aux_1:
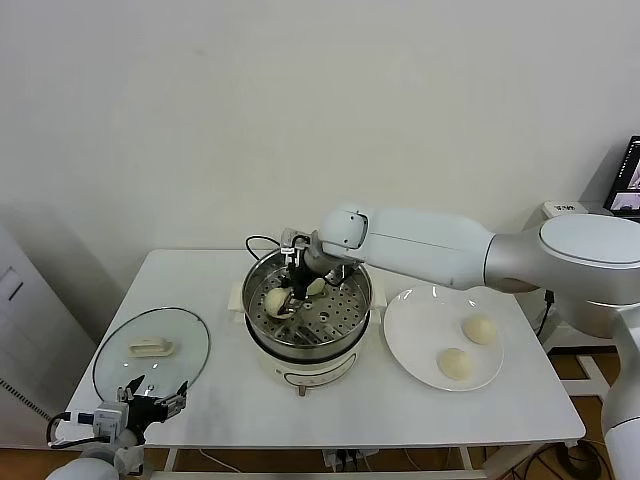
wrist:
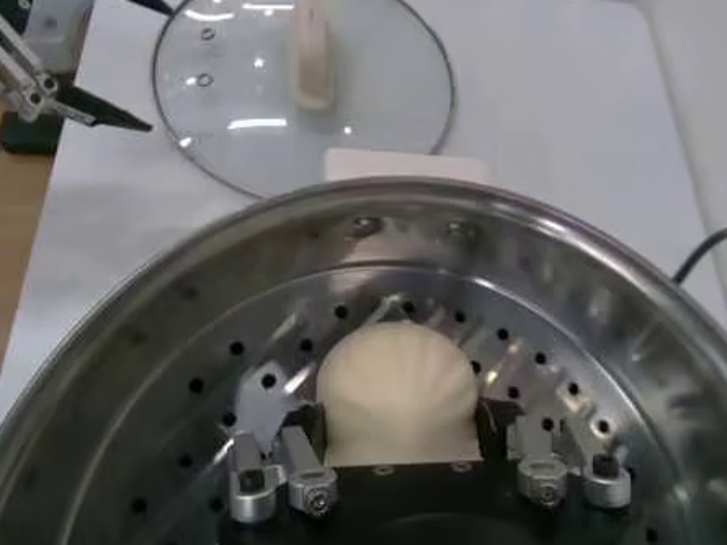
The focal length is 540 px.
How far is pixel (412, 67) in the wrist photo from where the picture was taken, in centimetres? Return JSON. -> {"result_cm": 53.6}
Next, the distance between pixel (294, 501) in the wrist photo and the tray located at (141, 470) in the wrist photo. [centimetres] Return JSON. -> {"result_cm": 10.7}
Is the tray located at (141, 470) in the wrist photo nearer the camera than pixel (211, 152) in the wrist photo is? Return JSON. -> {"result": true}
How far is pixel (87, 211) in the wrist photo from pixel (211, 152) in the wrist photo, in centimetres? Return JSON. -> {"result_cm": 11.2}
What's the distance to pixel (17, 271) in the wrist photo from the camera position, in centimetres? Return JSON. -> {"result_cm": 119.6}
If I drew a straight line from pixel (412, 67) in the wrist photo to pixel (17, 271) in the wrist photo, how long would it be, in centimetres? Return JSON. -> {"result_cm": 106.6}
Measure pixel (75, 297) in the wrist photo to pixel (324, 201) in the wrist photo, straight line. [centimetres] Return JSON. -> {"result_cm": 26.7}
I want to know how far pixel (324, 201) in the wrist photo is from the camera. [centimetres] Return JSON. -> {"result_cm": 24.9}
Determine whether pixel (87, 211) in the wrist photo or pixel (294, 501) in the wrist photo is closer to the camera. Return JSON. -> {"result": "pixel (294, 501) in the wrist photo"}
